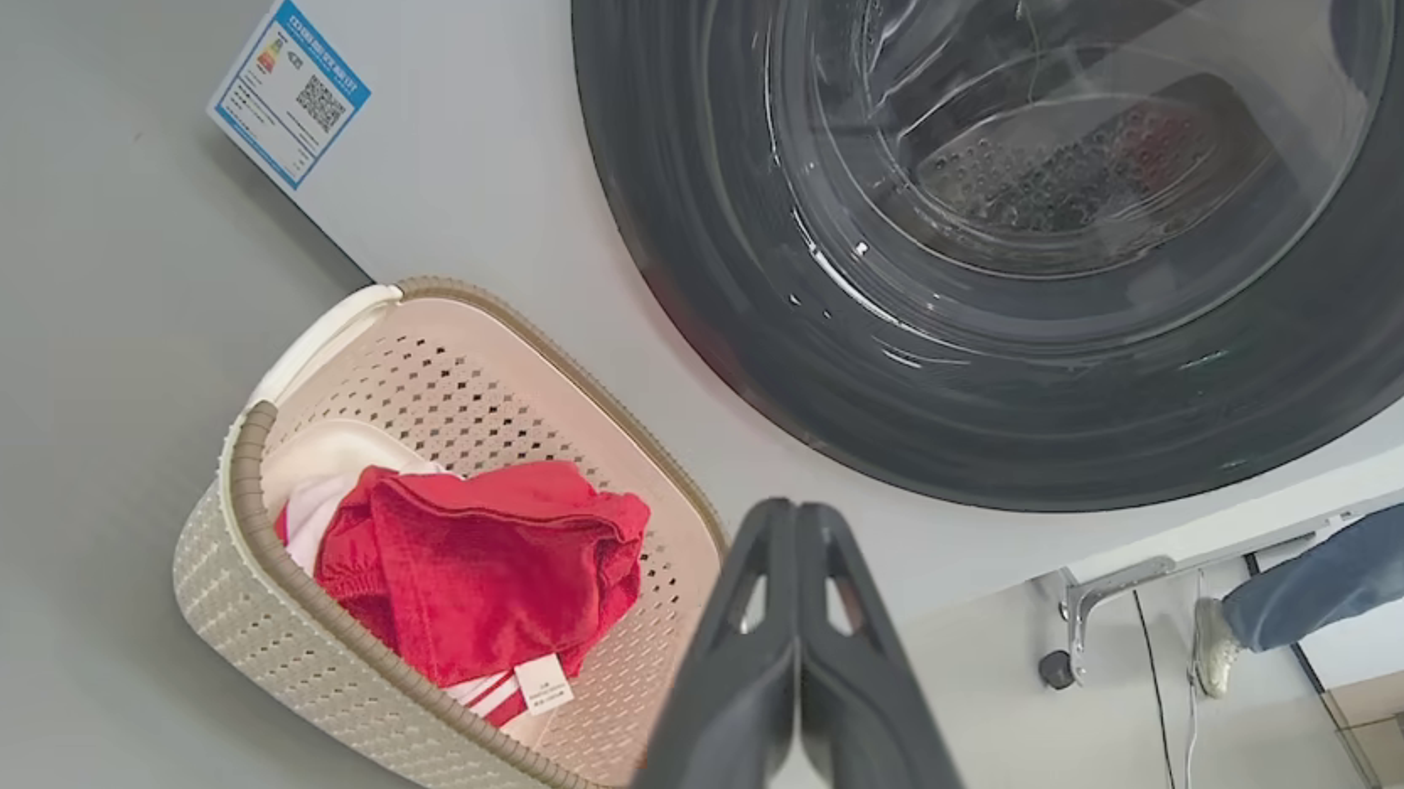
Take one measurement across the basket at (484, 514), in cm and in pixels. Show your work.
True size: about 24.0 cm
Edges: (347, 744), (574, 366)
Size in the image = sqrt((574 - 347)^2 + (744 - 366)^2) = 441 px
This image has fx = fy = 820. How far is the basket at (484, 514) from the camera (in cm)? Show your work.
Distance = focal length * true size / size in the image = 820 * 24.0 / 441 = 44.6 cm
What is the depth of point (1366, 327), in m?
0.400
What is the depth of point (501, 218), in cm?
49.5
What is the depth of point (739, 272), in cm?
45.2
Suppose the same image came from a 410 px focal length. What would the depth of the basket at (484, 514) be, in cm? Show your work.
Distance = focal length * true size / size in the image = 410 * 24.0 / 441 = 22.3 cm
